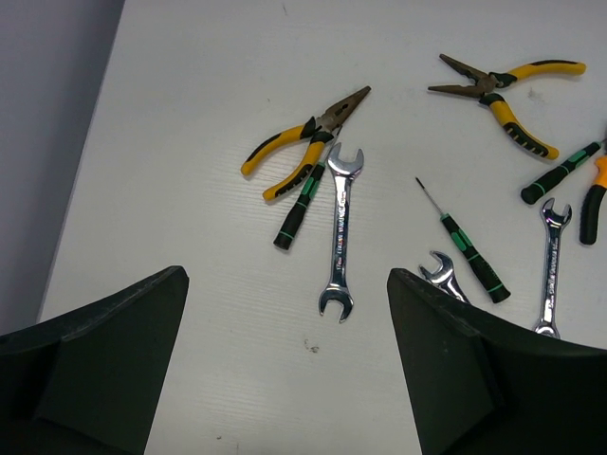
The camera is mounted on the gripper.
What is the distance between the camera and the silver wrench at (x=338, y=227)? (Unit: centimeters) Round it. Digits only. 38
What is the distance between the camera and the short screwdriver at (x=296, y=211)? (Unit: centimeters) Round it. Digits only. 37
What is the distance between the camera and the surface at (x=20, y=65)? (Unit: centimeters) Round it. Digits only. 35
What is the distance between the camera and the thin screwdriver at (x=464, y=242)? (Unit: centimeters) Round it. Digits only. 36
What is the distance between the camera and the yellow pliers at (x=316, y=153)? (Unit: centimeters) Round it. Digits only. 38
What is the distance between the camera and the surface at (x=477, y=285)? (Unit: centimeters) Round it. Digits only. 36
